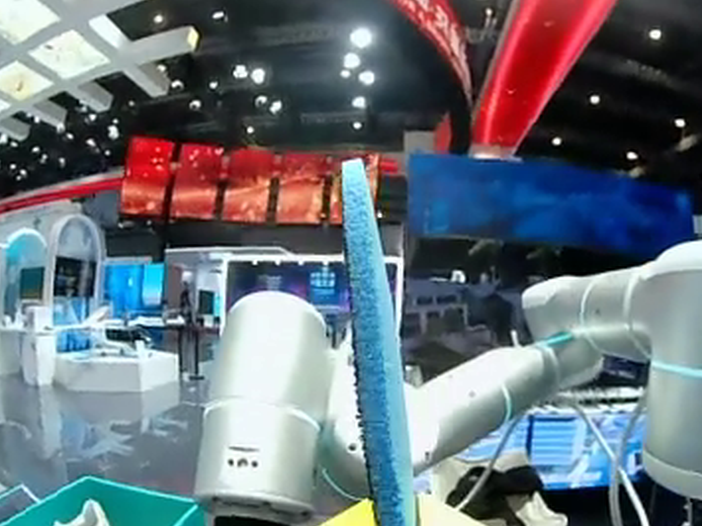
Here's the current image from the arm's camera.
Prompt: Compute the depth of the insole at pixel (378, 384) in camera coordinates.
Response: approx. 3.3 in

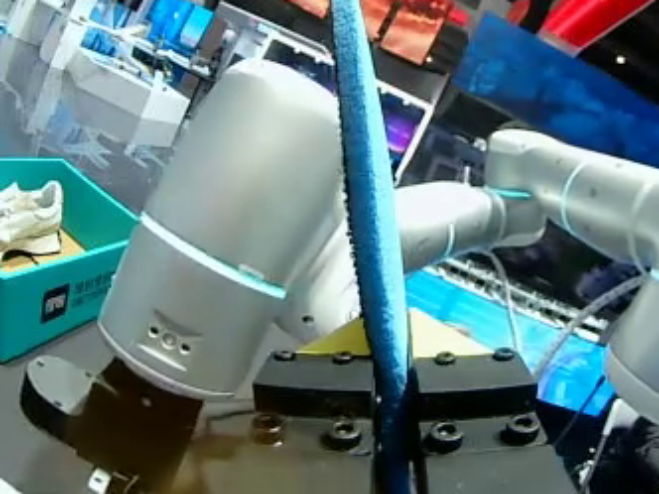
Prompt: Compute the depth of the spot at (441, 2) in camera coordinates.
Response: approx. 214.0 in

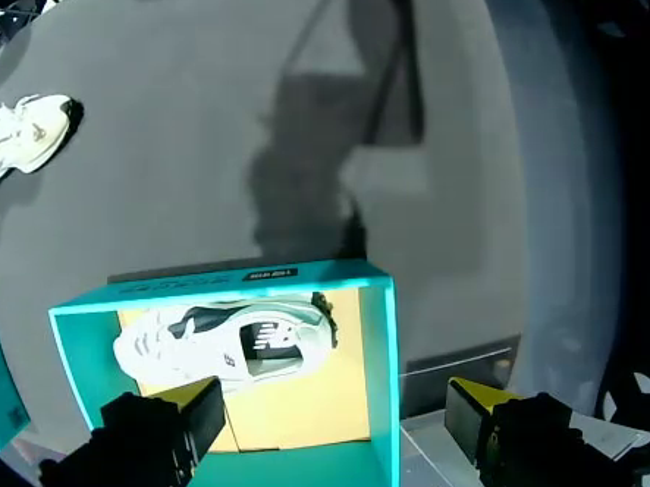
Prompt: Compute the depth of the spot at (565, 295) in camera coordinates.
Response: approx. 43.5 in

